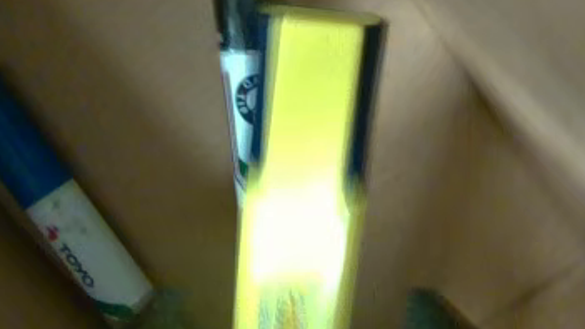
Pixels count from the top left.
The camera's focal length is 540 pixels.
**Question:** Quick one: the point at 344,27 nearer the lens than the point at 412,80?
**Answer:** yes

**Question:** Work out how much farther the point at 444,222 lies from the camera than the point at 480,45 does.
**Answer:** The gap is 1.8 inches.

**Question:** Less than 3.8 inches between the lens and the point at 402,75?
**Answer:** no

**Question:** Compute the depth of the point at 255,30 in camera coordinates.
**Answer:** Close to 5.5 inches.

